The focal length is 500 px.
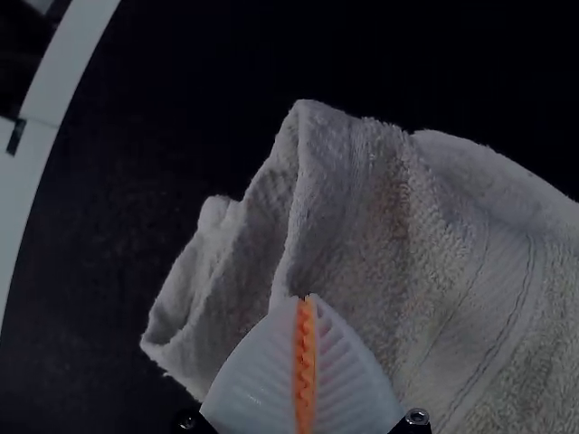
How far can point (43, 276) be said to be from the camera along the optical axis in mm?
364

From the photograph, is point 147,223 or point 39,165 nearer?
point 147,223

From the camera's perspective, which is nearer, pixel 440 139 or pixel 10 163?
pixel 440 139

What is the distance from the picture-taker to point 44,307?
355mm

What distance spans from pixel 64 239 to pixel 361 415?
0.327 m

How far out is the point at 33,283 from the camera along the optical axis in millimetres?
374

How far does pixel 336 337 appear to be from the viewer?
0.106 m

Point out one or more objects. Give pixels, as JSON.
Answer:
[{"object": "towel", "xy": [398, 245]}]

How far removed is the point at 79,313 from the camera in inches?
12.64

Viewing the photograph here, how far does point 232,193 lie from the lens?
10.18 inches

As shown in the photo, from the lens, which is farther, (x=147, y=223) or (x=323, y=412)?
(x=147, y=223)

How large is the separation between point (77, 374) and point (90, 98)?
0.228 meters

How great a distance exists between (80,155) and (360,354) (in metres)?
0.333

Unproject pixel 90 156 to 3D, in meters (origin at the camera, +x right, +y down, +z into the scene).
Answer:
(-0.159, -0.054, 0.355)

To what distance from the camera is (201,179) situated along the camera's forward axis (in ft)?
0.901

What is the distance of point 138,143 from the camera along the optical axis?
320 millimetres

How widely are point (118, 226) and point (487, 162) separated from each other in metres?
0.234

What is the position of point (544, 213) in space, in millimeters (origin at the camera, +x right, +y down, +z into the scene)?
(92, -5, 164)
